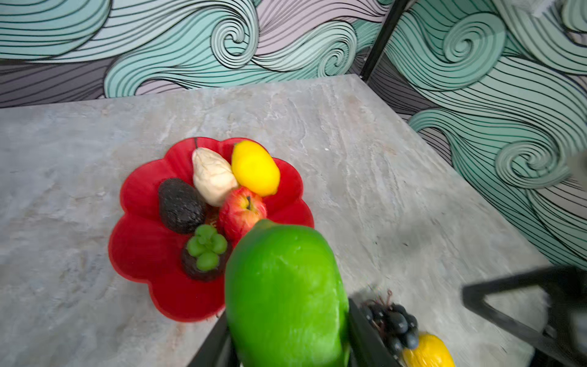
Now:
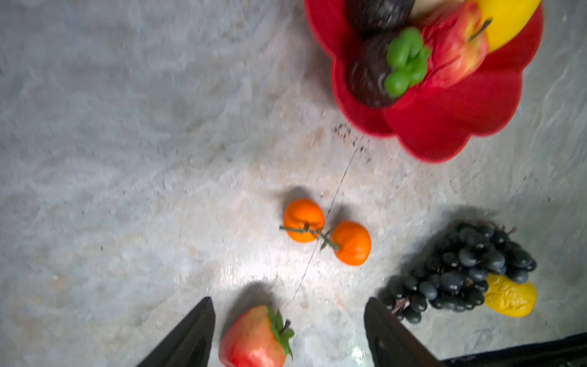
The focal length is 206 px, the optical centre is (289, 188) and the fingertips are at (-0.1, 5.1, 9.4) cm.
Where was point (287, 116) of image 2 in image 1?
[140, 336]
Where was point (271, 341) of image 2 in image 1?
out of view
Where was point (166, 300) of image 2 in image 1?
out of view
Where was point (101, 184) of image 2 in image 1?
out of view
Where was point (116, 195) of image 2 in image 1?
out of view
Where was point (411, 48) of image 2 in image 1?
[197, 240]
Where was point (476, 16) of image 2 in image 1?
[244, 195]
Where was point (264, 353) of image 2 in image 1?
out of view
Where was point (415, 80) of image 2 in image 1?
[219, 249]
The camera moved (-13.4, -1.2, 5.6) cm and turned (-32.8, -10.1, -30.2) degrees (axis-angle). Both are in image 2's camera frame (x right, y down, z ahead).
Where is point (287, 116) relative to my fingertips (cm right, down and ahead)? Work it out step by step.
In image 1: (140, 336)
Lens distortion: small
Corrected for the turn = (140, 336) rotated by (32.8, 10.1, 30.2) degrees = (186, 133)
Parallax in x = 186 - 287 = -101 px
Pixels from centre = 186 - 289 = -103 px
Depth = (focal length × move right - pixels from centre × move ahead) / parallax = (206 × (-13.4) - (-103) × 5.6) / (-101) = (-2760.4 - (-576.8)) / (-101) = -2183.6 / (-101) = 21.6 cm
Right of the camera ≈ -0.2 cm
Down from the camera ≈ -7.0 cm
From the fingertips = (right, down, depth) - fingertips = (-0.2, -7.0, 21.6) - (-0.1, 5.1, 9.4) = (-0.1, -12.1, 12.2) cm
Between the fingers? no
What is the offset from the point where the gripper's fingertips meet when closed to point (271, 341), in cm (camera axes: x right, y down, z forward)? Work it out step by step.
In image 1: out of view, so can't triangulate
Estimated depth ≈ 18.3 cm
Right of the camera ≈ -1.5 cm
Down from the camera ≈ 12.7 cm
From the fingertips = (right, down, depth) - fingertips = (-1.5, 12.7, 18.3) - (-0.1, 5.1, 9.4) = (-1.4, 7.6, 8.9) cm
Between the fingers? no
